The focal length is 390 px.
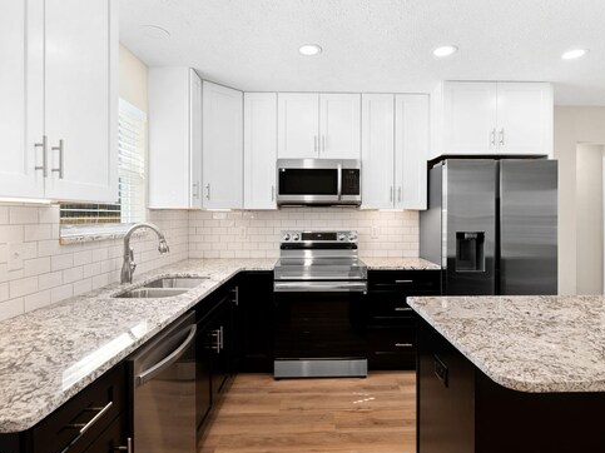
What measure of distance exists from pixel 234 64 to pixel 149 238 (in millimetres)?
1400

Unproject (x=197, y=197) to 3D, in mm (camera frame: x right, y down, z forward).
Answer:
(-804, -230, 3044)

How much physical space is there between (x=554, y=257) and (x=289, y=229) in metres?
2.21

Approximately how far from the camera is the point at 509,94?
309 centimetres

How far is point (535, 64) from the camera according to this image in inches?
106

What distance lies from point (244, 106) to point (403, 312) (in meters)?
2.22

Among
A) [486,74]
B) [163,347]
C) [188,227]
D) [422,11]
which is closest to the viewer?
[163,347]

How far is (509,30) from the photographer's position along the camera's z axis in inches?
87.1

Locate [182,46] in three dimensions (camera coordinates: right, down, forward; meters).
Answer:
(-0.78, -1.17, 2.56)

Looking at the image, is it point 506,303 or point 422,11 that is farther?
point 422,11

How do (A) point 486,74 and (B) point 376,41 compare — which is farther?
(A) point 486,74

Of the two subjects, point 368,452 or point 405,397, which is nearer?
point 368,452

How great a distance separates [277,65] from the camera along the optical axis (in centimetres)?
283

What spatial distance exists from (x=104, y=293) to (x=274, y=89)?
7.05ft

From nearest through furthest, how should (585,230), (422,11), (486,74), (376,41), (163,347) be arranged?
1. (163,347)
2. (422,11)
3. (376,41)
4. (486,74)
5. (585,230)

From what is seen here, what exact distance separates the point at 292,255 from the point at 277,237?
0.78 ft

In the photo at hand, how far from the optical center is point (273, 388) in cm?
297

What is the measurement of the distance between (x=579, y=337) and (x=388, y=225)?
2.59 m

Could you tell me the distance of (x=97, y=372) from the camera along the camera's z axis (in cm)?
106

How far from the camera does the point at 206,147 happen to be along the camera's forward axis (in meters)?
3.17

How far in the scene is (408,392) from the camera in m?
2.85

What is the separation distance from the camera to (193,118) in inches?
117

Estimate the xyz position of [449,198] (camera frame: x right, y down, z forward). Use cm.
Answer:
(114, -22, 298)
